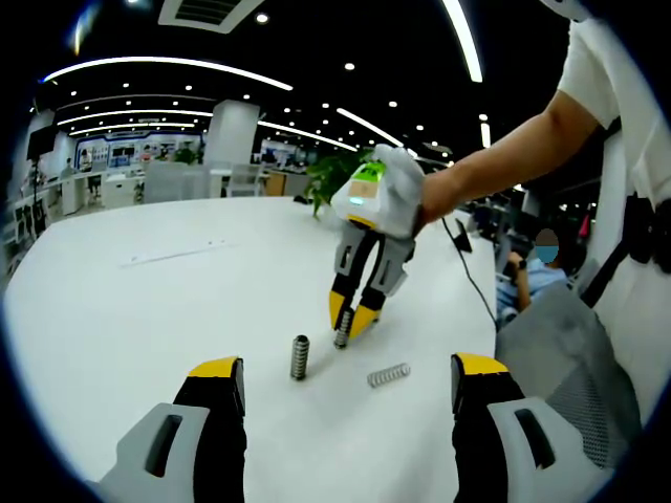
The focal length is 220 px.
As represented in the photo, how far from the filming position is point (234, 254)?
0.445 m

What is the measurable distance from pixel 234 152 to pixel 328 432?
5.831 m

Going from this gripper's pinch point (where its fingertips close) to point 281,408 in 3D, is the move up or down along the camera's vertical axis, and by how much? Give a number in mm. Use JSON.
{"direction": "down", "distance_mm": 84}

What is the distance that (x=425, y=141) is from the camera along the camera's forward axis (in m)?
5.206

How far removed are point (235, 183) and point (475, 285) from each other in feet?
9.874

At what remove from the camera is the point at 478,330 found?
344 mm

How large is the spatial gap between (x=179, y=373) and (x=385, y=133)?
6.164 meters

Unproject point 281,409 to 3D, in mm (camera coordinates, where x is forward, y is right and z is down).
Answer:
(166, -58, 143)

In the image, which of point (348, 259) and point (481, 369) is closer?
point (481, 369)

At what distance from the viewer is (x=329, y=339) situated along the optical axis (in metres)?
0.276

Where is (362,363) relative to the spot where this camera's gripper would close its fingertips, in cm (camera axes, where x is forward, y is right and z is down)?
(13.1, 1.9, 7.1)

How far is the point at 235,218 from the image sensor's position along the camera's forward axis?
68.8 centimetres

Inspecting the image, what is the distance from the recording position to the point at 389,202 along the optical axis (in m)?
0.174

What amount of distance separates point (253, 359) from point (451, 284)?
19.61 inches

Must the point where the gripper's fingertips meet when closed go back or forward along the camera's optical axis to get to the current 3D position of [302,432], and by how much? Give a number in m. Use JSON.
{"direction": "forward", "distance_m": 0.032}

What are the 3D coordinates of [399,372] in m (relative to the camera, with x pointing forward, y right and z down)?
(0.231, 0.066, 0.137)

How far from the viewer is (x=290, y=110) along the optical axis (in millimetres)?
4917

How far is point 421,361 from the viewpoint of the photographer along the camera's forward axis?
26.1 centimetres

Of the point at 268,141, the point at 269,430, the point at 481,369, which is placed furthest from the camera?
the point at 268,141

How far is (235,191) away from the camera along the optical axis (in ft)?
8.820

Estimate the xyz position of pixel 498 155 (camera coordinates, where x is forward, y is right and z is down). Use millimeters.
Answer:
(216, 201, -131)

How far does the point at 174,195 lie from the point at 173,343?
1200 mm

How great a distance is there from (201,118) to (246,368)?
6892 millimetres

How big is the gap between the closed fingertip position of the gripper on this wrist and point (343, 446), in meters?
0.110

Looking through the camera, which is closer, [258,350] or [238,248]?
[258,350]

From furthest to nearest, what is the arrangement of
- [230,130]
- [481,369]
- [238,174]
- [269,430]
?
[230,130] → [238,174] → [269,430] → [481,369]

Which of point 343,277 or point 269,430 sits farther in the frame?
point 343,277
